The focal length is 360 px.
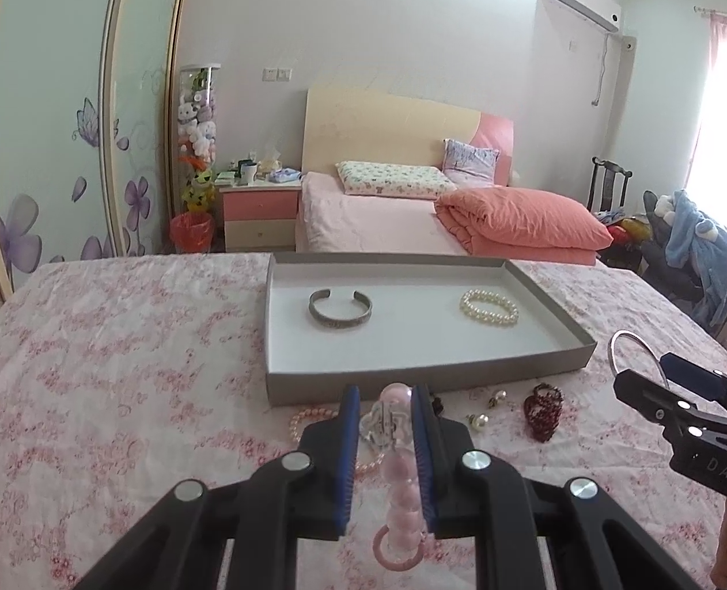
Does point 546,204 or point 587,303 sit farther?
point 546,204

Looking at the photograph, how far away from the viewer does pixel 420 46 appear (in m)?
1.897

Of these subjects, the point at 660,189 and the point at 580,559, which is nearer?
the point at 580,559

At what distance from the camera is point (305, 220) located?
5.454 ft

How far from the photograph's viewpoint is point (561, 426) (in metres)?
0.258

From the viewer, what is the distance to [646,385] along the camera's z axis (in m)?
0.137

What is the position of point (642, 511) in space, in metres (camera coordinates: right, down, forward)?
(0.218, 0.171, 0.174)

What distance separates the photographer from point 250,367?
0.957 ft

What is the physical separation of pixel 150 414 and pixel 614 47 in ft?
12.428

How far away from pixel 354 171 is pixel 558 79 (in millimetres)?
1915

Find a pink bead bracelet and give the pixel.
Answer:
(399, 499)

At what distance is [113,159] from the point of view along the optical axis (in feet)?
3.774

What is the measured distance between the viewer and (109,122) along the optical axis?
1.047 metres

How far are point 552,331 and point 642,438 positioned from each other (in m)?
0.173

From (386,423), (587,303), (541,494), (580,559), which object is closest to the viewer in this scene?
(580,559)

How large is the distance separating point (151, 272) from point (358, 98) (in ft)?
6.527

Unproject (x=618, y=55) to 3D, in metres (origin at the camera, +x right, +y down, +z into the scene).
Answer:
(2.272, -2.247, 2.023)

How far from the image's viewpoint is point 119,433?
20.6 cm
